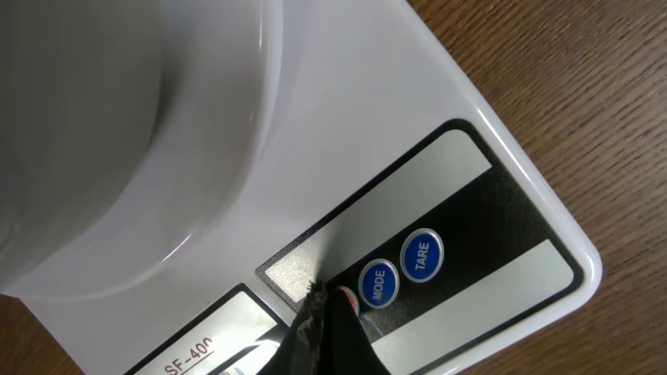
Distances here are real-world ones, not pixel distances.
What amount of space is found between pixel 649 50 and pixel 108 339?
0.179 meters

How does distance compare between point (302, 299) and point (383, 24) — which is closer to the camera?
point (383, 24)

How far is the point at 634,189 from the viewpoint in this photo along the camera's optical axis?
0.093m

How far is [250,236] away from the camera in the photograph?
0.305 feet

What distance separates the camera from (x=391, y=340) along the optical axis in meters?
0.097

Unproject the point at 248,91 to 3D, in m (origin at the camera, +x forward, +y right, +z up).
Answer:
(0.075, -0.019, 0.022)

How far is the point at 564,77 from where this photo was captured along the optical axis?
0.297ft

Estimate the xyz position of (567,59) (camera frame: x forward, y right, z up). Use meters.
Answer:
(0.090, 0.063, 0.034)

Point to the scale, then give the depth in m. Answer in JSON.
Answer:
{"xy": [448, 115], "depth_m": 0.077}

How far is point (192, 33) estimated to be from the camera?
73 mm

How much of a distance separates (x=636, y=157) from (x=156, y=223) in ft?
0.420

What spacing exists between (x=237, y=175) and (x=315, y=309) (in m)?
0.037

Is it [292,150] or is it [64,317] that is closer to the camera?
[292,150]

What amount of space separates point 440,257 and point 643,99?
6.8 centimetres

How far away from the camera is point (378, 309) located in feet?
0.311

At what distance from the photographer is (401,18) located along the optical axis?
0.245 ft

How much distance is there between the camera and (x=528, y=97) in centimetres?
9.3
